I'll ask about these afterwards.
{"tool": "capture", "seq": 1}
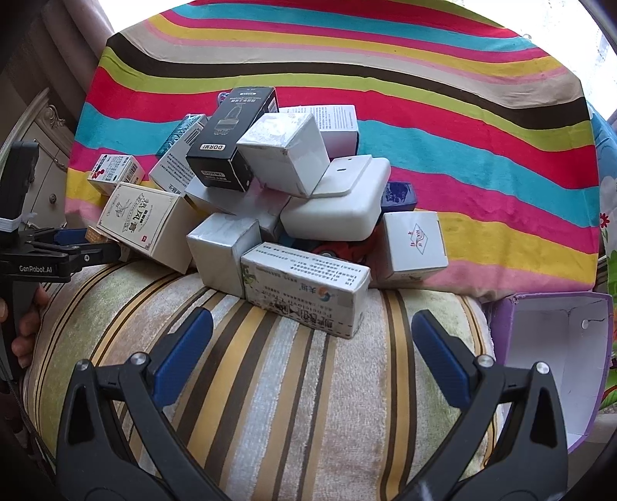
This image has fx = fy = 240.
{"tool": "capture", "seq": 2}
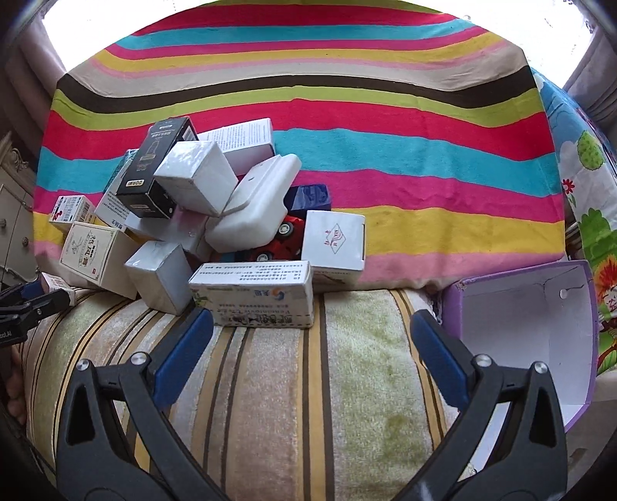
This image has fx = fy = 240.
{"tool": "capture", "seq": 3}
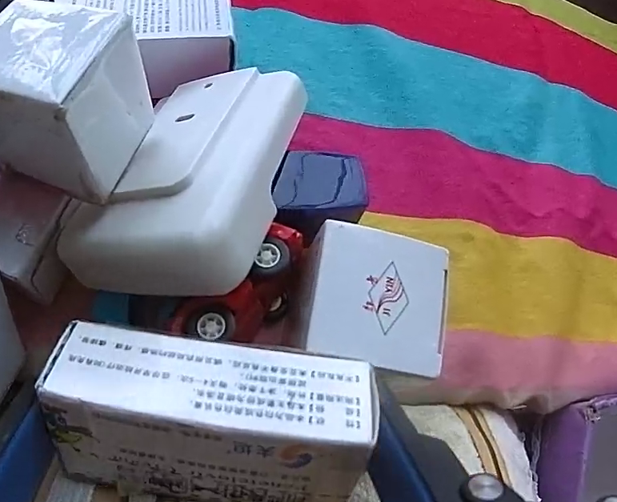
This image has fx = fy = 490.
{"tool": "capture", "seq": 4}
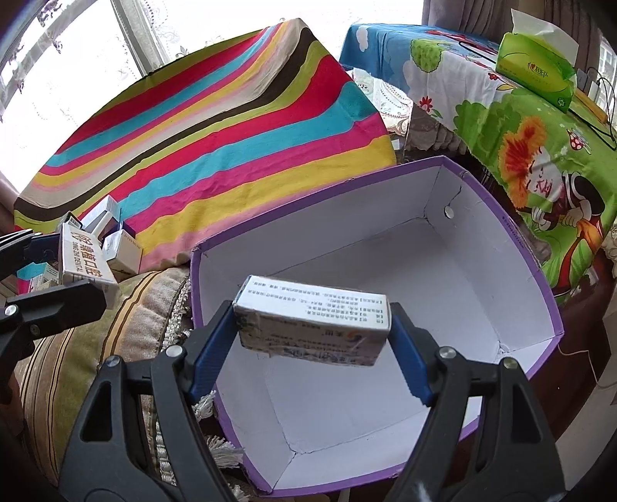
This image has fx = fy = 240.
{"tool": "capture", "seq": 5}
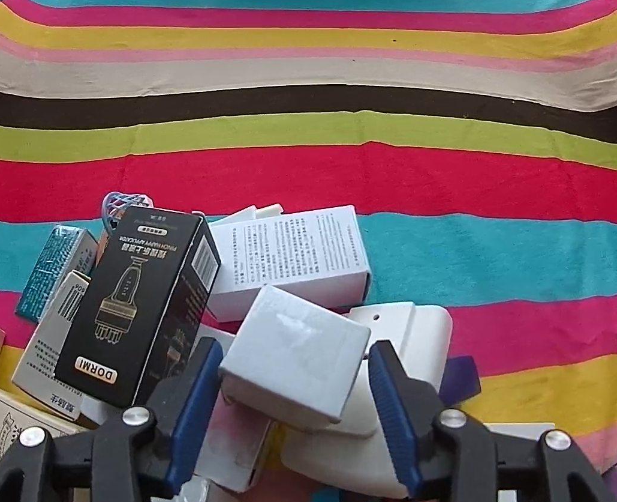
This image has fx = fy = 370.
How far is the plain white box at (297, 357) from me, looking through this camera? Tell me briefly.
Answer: Roughly 11.0cm from the viewpoint.
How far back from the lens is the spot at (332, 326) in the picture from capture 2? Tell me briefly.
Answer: Looks like 13.5cm.
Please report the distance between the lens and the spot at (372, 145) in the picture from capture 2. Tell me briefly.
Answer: Looks like 24.3cm.
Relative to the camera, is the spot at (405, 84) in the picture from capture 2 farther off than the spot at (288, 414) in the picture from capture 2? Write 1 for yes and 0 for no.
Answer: 1
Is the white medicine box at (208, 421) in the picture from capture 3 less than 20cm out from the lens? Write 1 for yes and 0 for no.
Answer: 1
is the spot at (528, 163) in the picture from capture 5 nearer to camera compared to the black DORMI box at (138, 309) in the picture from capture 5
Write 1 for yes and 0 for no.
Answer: 0
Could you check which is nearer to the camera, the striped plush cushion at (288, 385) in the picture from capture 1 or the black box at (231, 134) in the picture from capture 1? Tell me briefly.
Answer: That would be the striped plush cushion.
